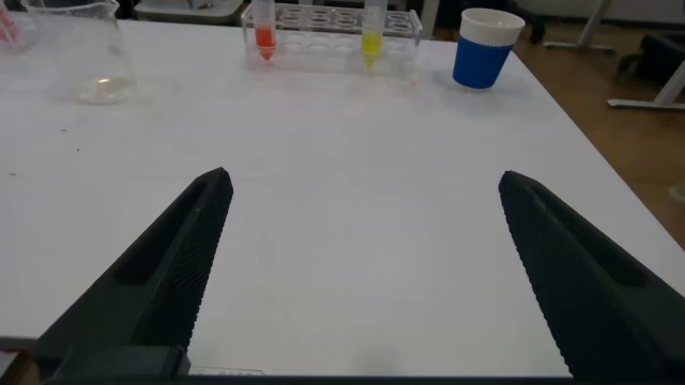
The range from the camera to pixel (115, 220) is 11 inches.
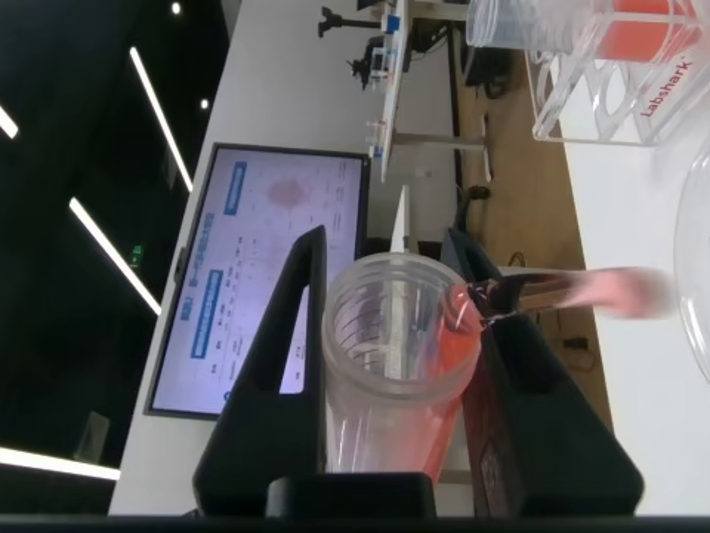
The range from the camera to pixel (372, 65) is 121 inches.
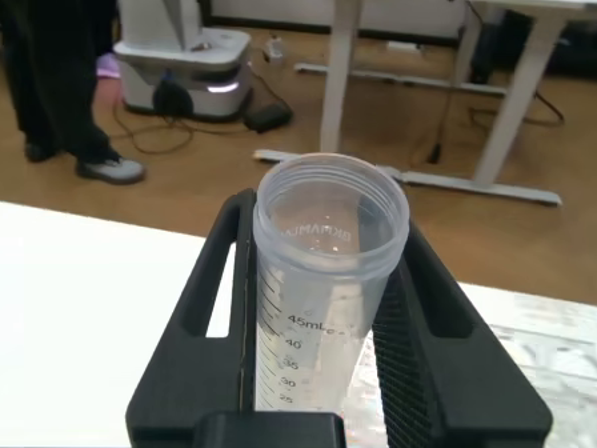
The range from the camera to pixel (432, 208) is 64 inches.
